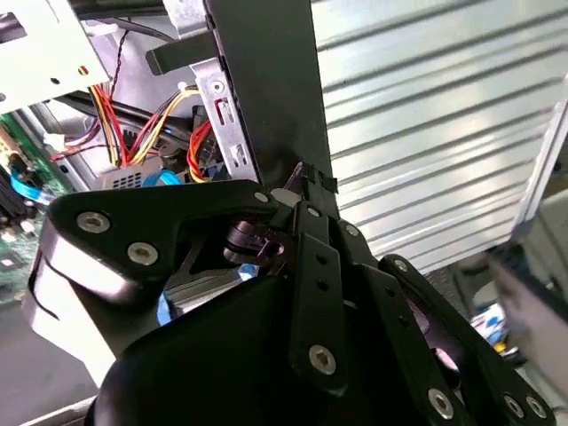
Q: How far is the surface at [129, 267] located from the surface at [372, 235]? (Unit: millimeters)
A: 447 millimeters
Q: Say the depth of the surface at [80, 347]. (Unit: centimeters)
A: 6.9 centimeters
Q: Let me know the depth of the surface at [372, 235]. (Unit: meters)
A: 0.486 meters
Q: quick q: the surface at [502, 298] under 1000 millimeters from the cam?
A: Yes
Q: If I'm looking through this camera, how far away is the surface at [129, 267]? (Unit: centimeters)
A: 6.7 centimeters
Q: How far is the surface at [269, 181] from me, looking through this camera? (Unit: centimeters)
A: 16.9 centimeters
